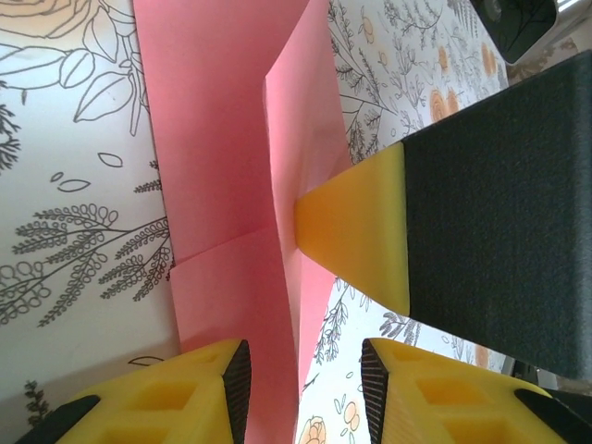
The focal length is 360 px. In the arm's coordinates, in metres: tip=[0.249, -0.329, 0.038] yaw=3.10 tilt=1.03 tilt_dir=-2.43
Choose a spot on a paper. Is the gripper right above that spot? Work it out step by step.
Paper: at (213, 116)
Spot straight below the gripper: (244, 345)
Error right in the image: about -0.016 m
Error up in the image: about 0.067 m
Image right, in the arm's axes = (cos(yaw), sin(yaw)) = (cos(3.10), sin(3.10)) = (-0.999, 0.042)
Image up, in the arm's axes = (-sin(yaw), cos(yaw)) = (-0.042, -0.999)
Move = error right * image right + error up * image up = -0.016 * (-0.999, 0.042) + 0.067 * (-0.042, -0.999) = (0.013, -0.068) m
Target = tip + move = (0.249, -0.329) + (0.013, -0.068) = (0.262, -0.397) m
Distance to move = sqrt(0.013^2 + (-0.068)^2) = 0.069 m
Lined up (within 0.02 m)? 0.069 >= 0.02, so no
